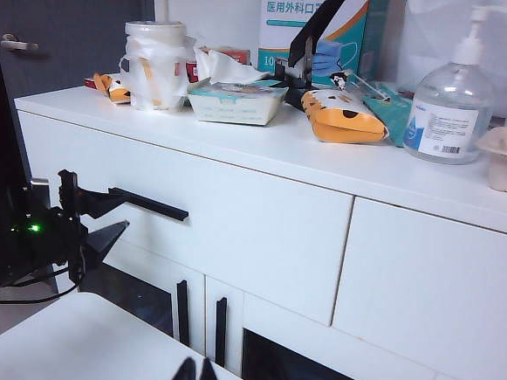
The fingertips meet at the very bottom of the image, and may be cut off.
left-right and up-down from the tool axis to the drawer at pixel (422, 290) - Right by 20.4 cm; down by 21.2 cm
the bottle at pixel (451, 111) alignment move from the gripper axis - Right by 23.5 cm; down by 5.2 cm
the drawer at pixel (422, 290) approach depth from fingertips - 25.6 cm
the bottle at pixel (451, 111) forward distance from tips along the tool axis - 36.0 cm
